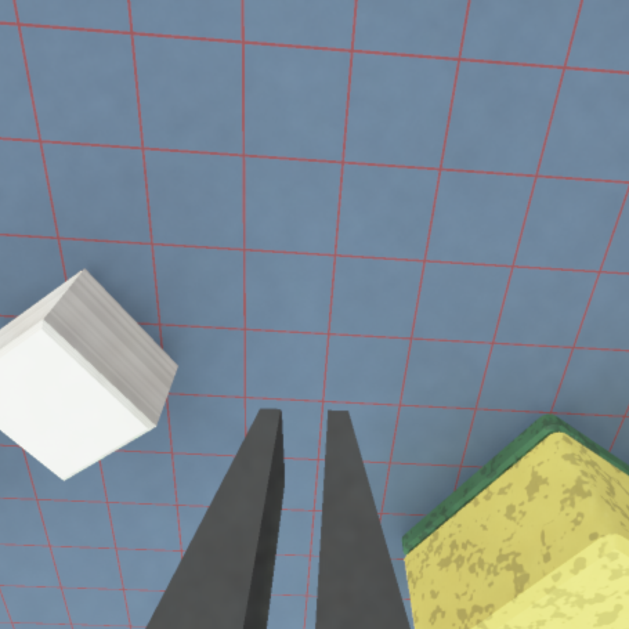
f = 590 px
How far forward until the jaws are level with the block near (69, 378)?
About 1.2 centimeters.
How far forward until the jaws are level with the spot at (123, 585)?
About 3.4 centimeters.
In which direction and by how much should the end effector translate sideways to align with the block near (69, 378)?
Probably 4.4 centimeters to the left.
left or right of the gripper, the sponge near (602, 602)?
Right, that's it.
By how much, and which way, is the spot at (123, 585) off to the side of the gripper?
Probably 5.9 centimeters to the left.
